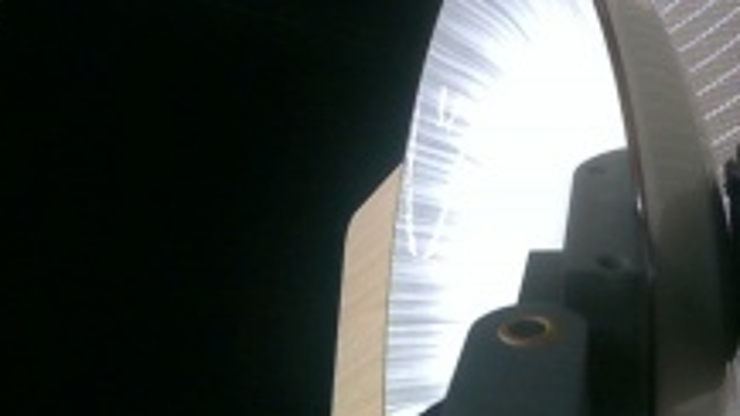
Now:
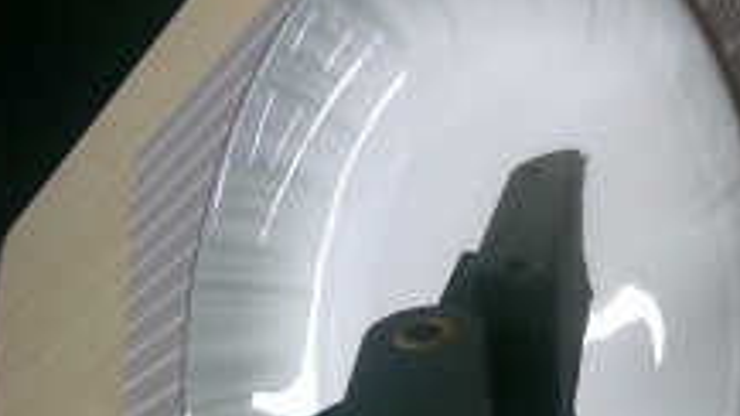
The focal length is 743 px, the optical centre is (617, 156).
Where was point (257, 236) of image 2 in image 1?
hidden
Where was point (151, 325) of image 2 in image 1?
hidden
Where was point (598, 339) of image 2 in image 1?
out of view
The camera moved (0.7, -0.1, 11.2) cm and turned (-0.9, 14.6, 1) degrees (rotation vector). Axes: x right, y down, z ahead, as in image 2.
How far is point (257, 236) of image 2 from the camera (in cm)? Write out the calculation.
In image 1: hidden, so can't triangulate
Depth ≈ 20.8 cm
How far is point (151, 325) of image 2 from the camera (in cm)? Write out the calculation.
In image 1: hidden, so can't triangulate
Depth ≈ 31.0 cm
